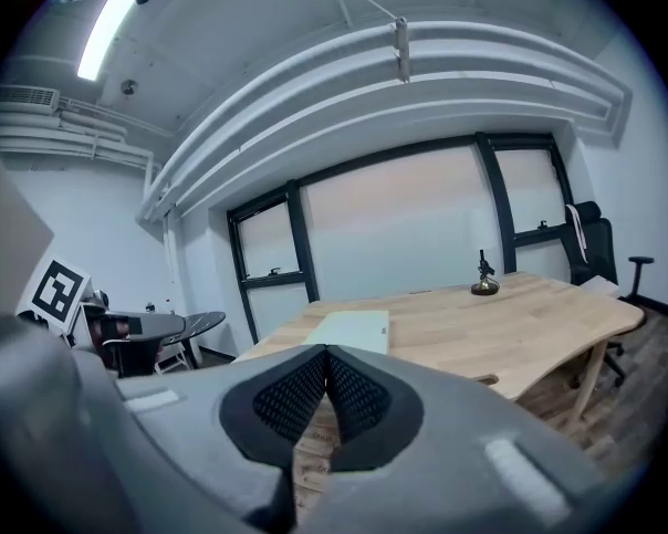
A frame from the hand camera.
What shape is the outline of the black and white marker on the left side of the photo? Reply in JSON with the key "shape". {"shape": "square"}
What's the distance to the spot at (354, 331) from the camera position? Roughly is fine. About 0.5 meters.
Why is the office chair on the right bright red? It isn't red; it's black.
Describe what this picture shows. A wide-angle view past a grey gripper shows a room with a light wooden desk, a black office chair, dark-framed windows and white pipes near the ceiling.
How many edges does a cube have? 12 edges
